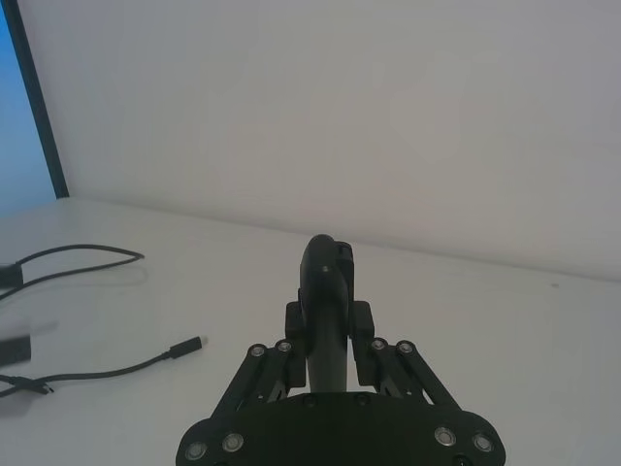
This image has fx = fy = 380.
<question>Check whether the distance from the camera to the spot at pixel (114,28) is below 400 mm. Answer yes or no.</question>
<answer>no</answer>
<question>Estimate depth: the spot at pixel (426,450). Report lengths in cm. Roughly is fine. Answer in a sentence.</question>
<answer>The spot at pixel (426,450) has a depth from the camera of 9 cm.</answer>
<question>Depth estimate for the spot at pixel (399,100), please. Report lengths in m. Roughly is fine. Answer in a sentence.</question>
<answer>The spot at pixel (399,100) appears at a camera distance of 0.49 m.</answer>
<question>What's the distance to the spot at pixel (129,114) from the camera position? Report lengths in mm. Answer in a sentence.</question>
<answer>In this image, the depth of the spot at pixel (129,114) is roughly 647 mm.</answer>
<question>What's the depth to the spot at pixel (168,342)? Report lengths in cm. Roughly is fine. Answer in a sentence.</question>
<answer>The camera is separated from the spot at pixel (168,342) by 37 cm.</answer>
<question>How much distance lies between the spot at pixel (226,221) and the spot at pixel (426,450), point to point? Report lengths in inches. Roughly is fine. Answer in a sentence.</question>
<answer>The direct distance between the spot at pixel (226,221) and the spot at pixel (426,450) works out to 23 in.</answer>
